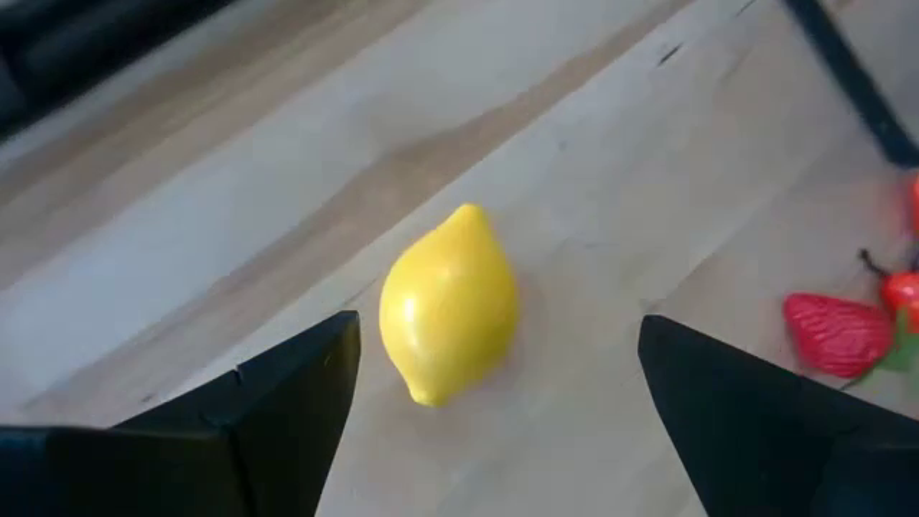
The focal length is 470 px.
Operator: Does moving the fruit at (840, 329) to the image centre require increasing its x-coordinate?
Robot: no
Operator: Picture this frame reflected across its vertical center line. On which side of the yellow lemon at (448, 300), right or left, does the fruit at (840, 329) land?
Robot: left
